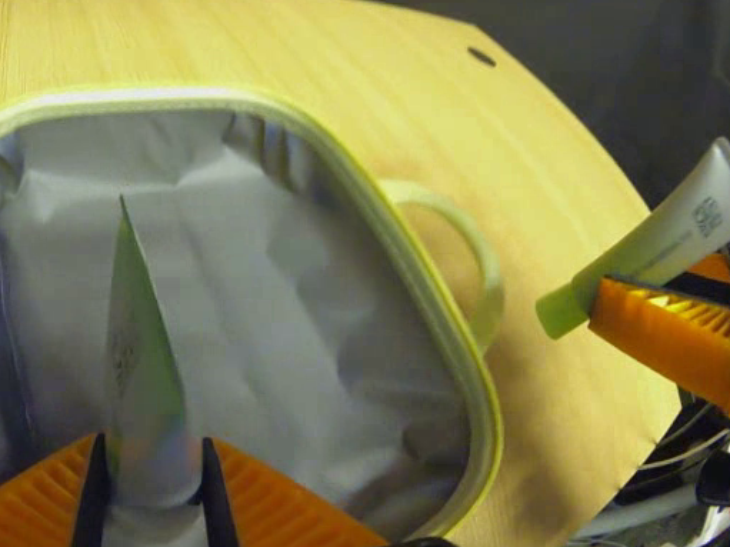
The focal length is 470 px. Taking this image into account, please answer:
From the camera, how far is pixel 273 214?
0.949 ft

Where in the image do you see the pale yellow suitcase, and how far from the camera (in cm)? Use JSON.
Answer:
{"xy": [483, 400], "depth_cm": 22.7}

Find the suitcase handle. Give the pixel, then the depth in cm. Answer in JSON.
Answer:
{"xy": [483, 253], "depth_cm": 29.2}

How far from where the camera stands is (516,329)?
0.36 metres

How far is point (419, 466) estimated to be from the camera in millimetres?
238

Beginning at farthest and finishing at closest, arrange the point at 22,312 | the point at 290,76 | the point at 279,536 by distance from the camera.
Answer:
1. the point at 290,76
2. the point at 22,312
3. the point at 279,536

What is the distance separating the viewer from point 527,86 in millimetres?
732

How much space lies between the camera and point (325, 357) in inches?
10.14

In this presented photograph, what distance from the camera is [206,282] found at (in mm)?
249

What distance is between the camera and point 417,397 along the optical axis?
0.25 metres

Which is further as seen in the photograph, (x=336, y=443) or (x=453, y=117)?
(x=453, y=117)

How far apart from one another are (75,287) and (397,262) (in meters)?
0.18

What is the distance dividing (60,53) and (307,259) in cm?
31.0

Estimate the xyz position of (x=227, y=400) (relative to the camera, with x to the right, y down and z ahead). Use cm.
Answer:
(-6.6, 7.5, 22.1)

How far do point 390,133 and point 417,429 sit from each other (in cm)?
30.6

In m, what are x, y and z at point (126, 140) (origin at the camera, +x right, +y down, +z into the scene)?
(-0.137, -0.092, 0.234)

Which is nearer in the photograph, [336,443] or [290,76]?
[336,443]

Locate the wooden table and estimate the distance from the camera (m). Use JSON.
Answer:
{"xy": [157, 29], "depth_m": 0.374}

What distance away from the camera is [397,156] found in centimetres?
41.1

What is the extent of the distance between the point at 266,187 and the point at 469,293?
17.7cm

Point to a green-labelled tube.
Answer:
(140,372)
